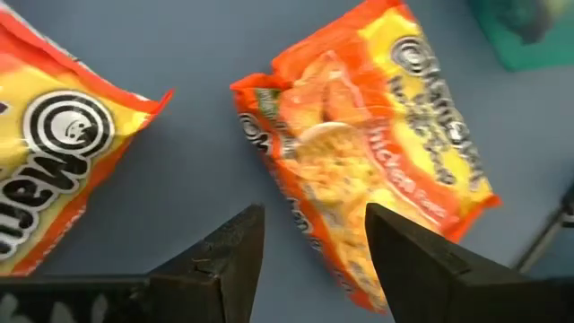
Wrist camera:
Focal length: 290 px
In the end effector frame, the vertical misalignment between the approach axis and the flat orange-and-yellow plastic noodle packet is 13 millimeters up.
